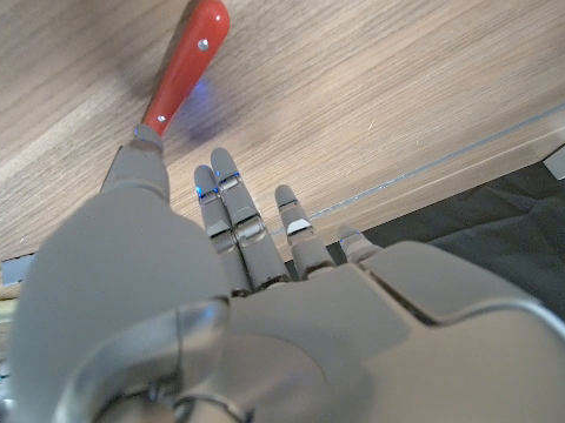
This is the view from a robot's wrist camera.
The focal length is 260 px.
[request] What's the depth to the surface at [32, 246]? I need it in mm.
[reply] Roughly 240 millimeters from the viewpoint.
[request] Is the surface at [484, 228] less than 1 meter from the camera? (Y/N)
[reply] Y
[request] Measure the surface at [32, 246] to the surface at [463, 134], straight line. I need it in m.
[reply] Around 0.518 meters, point to point.
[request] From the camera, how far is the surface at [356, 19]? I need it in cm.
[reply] I'd estimate 16.6 centimeters.
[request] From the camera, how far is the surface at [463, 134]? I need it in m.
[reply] 0.370 meters.
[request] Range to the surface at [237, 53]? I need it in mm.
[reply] That's 152 millimeters.
